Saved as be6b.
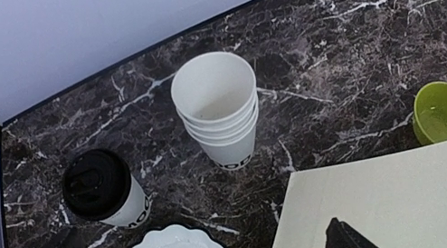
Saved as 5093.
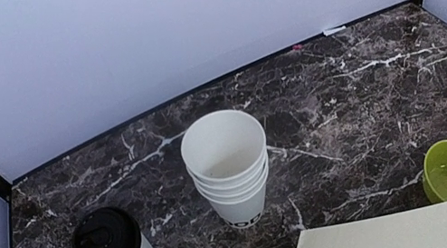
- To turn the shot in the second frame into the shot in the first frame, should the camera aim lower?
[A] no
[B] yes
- [B]
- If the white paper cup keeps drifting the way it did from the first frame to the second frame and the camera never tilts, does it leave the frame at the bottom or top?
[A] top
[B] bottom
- [B]
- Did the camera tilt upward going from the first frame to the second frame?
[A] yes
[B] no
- [A]
